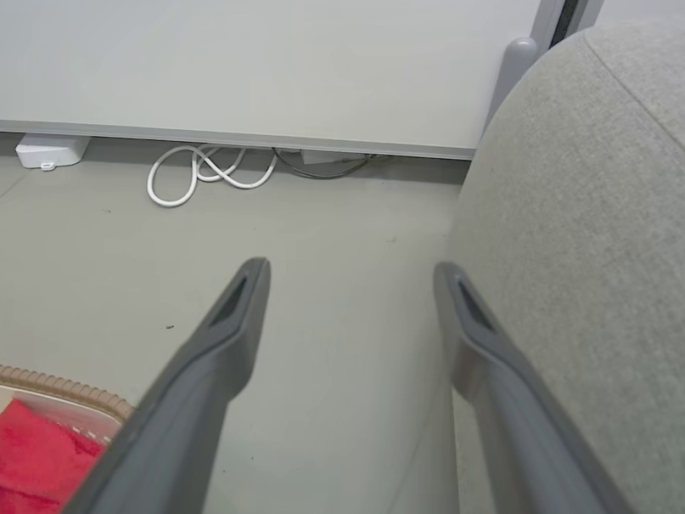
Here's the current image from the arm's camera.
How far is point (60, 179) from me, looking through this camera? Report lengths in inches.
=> 26.5
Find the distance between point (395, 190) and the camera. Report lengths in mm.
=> 682
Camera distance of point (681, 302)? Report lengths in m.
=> 0.119
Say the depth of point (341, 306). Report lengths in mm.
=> 515
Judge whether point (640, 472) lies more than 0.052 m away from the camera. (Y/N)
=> Y
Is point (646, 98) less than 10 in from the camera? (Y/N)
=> Y
